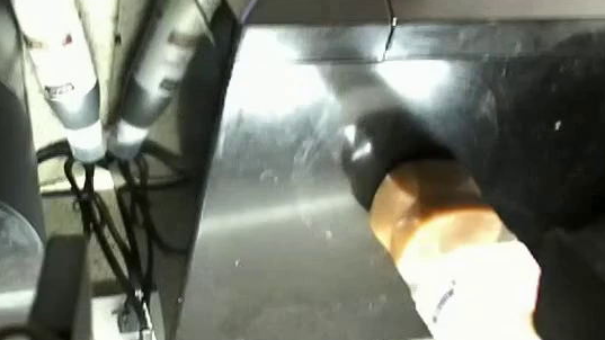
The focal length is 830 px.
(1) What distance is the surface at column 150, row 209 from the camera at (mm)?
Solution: 674 mm
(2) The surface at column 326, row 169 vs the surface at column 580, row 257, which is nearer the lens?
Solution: the surface at column 580, row 257
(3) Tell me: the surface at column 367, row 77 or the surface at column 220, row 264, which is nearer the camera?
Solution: the surface at column 367, row 77
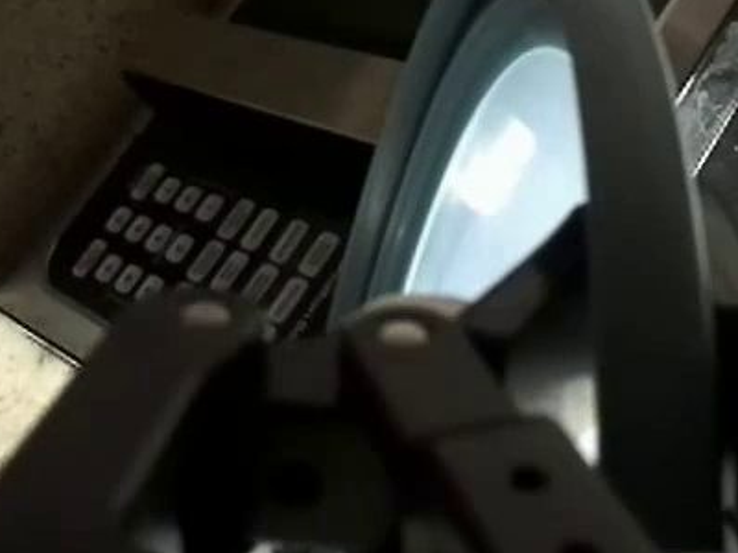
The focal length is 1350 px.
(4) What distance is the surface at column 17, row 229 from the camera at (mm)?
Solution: 603 mm
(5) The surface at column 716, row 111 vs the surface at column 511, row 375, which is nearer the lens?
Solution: the surface at column 511, row 375
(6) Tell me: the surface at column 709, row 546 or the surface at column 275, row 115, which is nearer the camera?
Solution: the surface at column 709, row 546
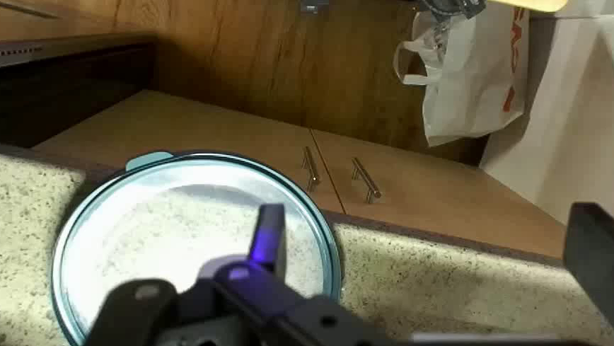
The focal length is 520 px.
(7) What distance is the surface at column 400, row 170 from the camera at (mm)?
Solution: 1055 mm
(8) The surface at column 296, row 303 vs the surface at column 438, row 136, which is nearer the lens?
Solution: the surface at column 296, row 303
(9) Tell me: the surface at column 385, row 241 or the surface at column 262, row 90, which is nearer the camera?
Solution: the surface at column 385, row 241
